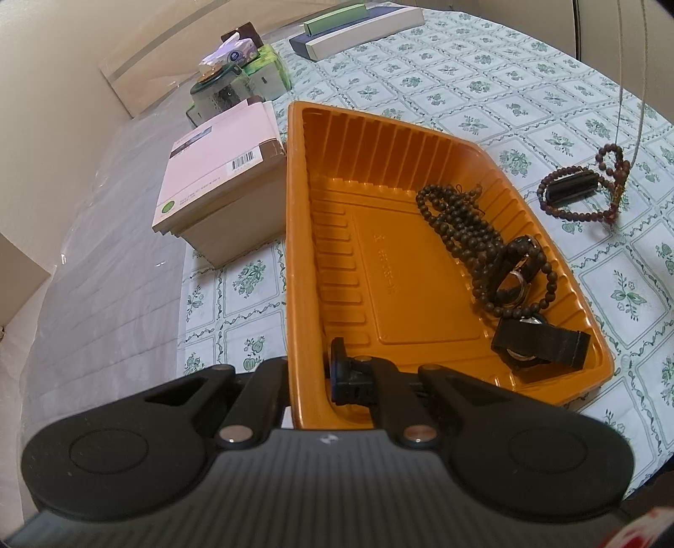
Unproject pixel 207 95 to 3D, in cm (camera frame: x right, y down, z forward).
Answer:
(-23.0, -32.0, 48.8)

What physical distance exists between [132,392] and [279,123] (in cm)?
54.3

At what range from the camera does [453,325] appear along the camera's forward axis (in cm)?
21.8

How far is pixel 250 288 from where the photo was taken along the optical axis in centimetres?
36.2

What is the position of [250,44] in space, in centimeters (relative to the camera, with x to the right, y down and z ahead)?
(-20.8, -58.3, 64.7)

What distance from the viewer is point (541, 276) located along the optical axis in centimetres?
20.9

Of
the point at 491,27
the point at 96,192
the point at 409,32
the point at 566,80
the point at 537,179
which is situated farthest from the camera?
the point at 96,192

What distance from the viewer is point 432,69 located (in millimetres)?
514

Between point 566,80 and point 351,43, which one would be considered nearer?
point 566,80

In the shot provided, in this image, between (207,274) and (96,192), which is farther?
(96,192)

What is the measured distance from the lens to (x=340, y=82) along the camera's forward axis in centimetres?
58.7

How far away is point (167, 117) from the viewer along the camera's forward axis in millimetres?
1027

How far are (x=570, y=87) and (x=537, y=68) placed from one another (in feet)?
0.299

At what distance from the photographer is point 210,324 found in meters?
0.352

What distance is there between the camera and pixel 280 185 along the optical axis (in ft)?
1.122

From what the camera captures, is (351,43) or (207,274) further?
(351,43)

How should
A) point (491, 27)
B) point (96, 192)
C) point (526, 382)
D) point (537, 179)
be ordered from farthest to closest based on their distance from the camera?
point (96, 192)
point (491, 27)
point (537, 179)
point (526, 382)

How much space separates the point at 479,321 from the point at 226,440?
8.64 inches

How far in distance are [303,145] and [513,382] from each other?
0.230 m

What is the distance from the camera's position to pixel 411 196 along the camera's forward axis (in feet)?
1.033

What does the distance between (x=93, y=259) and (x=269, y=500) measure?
2.669 ft

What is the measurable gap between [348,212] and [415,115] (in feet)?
0.903

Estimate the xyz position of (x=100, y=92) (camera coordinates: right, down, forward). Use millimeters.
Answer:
(-1316, -1003, 1212)
